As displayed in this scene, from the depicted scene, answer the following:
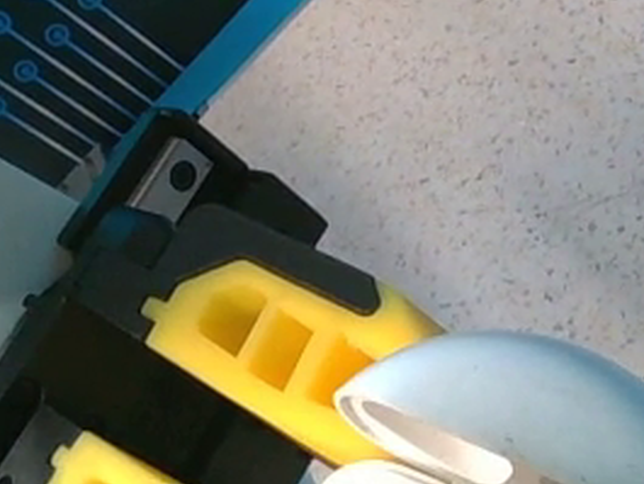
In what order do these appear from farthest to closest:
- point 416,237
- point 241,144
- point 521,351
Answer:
point 241,144 > point 416,237 > point 521,351

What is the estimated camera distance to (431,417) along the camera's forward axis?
4.12 inches

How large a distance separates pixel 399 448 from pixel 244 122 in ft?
1.758

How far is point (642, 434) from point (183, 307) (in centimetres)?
7.7

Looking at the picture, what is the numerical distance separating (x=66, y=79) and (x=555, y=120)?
0.393 meters

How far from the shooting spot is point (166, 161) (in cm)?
18.4

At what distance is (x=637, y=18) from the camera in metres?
0.468

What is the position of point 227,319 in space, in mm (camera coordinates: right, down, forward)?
(-15, 12, 151)

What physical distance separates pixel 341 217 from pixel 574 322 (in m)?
0.164

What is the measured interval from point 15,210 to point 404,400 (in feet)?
0.322

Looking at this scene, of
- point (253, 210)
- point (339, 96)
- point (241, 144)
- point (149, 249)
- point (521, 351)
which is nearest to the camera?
point (521, 351)

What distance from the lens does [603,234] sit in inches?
16.88

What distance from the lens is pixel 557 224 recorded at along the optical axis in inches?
17.54

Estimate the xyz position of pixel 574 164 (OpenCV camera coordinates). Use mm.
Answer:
(120, -37, 455)

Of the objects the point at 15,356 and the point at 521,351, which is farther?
the point at 15,356

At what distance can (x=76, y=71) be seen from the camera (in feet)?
2.321

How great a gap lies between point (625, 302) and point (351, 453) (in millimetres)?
301

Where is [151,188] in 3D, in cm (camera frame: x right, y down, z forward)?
(-3.3, -1.0, 18.4)

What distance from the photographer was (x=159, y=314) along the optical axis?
15.4 centimetres

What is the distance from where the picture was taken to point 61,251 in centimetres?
18.5

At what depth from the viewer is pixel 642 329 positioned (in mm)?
398

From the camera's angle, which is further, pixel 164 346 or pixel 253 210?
pixel 253 210

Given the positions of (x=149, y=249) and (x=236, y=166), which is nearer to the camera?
(x=149, y=249)
